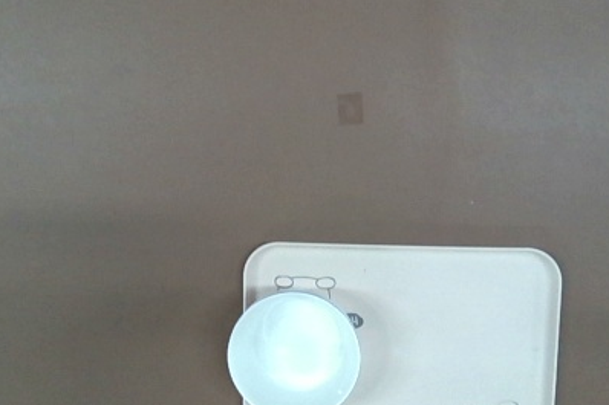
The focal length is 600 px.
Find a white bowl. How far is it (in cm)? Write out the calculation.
Pixel: (293, 349)
Edges: (228, 356), (360, 356)
Size in the image = 360 - 228 = 132 px
Real size ≈ 11.9 cm
Distance from the camera = focal length × real size / size in the image = 600 × 11.9 / 132 = 54.1 cm
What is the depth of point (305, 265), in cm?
58.1
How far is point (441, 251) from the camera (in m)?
0.575
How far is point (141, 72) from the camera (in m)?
0.571
